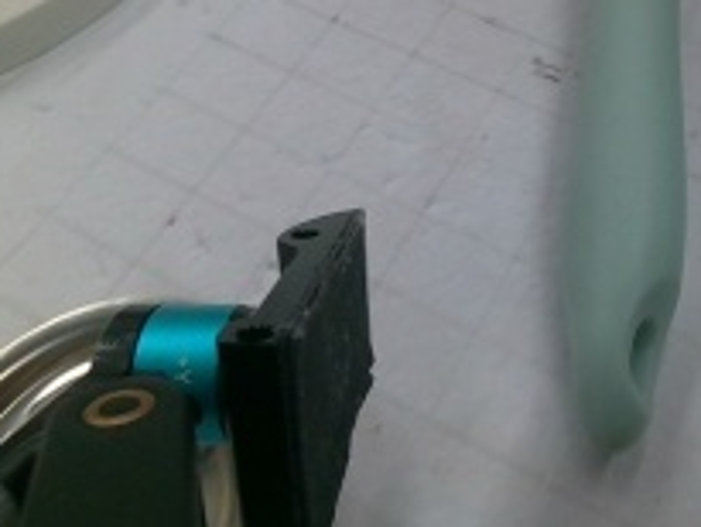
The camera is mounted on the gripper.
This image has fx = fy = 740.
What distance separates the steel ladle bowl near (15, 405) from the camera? The camera is 14.5 centimetres from the steel ladle bowl near (15, 405).
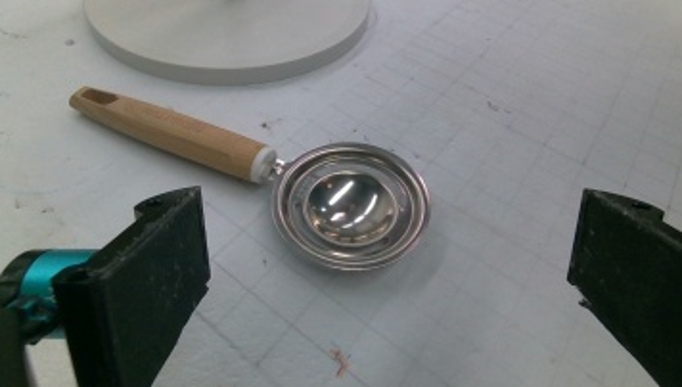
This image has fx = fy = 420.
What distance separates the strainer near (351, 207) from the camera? The camera is 19.5 centimetres from the strainer near (351, 207).
